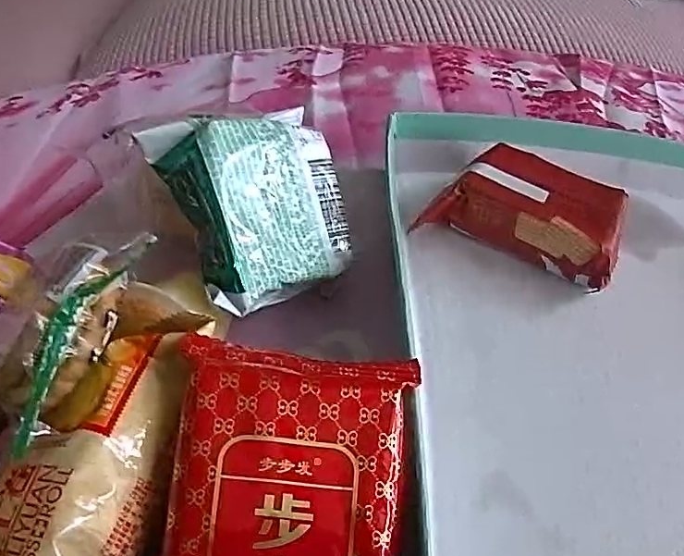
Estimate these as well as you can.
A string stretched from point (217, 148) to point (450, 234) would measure 4.0 inches.
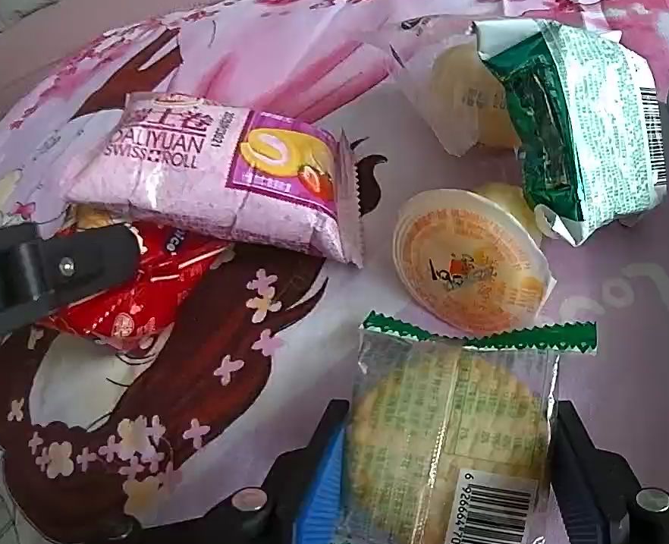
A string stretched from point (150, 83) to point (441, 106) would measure 8.4 inches.
